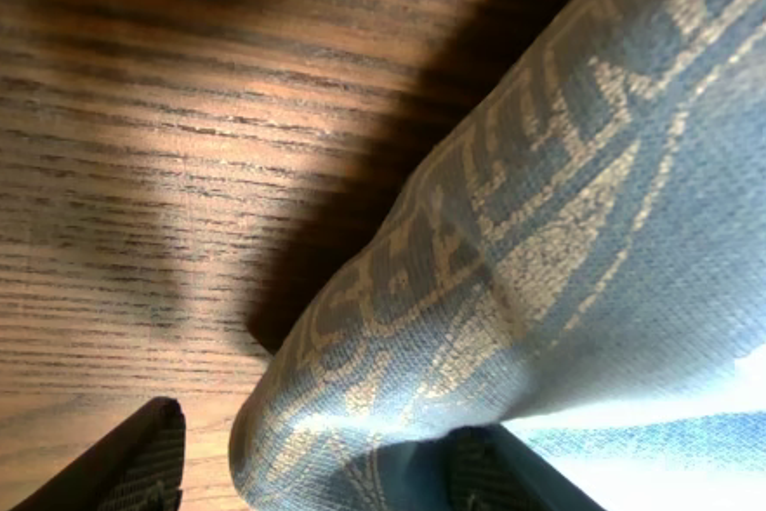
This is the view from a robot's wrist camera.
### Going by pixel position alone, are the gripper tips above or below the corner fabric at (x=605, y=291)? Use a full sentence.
In the 2D image, the gripper tips are below the corner fabric at (x=605, y=291).

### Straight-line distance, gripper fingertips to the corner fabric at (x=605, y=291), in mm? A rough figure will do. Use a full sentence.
The distance separating the corner fabric from the fingertips is 51 millimetres.

